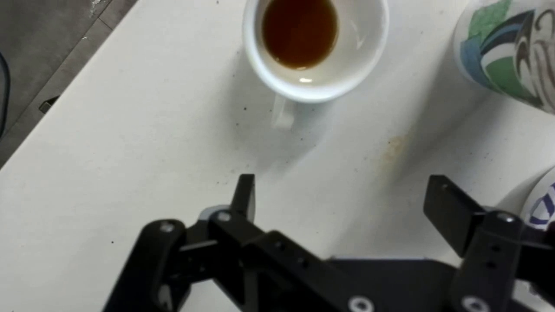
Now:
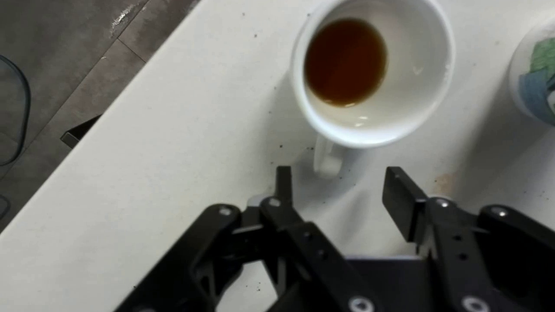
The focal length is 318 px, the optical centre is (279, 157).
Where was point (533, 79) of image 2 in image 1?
[470, 45]
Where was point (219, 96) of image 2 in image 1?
[185, 60]
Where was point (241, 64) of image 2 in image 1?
[205, 30]
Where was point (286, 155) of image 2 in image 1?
[250, 117]
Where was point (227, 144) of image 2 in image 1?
[195, 106]
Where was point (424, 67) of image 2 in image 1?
[365, 30]
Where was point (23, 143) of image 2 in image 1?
[4, 126]
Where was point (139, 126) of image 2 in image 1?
[110, 88]
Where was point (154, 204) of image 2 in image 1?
[127, 163]
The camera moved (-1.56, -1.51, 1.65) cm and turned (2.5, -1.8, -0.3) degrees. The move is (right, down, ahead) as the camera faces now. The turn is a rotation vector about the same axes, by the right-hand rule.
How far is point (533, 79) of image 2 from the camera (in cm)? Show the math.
Same point in image 1: (470, 45)
Lens distortion: small
With the camera's turn undone = (470, 45) rotated by (-2.5, 1.8, 0.3) degrees = (482, 59)
Parallax in x = 482 - 533 = -51 px
Pixels from centre = 482 - 279 = 203 px
Depth = (focal length * move right - pixels from centre * move ahead) / parallax = (318 * (-1.56) - 203 * 1.65) / (-51) = (-496.08 - 334.95) / (-51) = -831.03 / (-51) = 16.3 cm
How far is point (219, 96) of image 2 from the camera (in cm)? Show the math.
Same point in image 1: (185, 60)
Lens distortion: small
With the camera's turn undone = (185, 60) rotated by (-2.5, 1.8, 0.3) degrees = (197, 75)
Parallax in x = 197 - 219 = -22 px
Pixels from centre = 197 - 279 = -82 px
Depth = (focal length * move right - pixels from centre * move ahead) / parallax = (318 * (-1.56) - (-82) * 1.65) / (-22) = (-496.08 - (-135.3)) / (-22) = -360.78 / (-22) = 16.4 cm
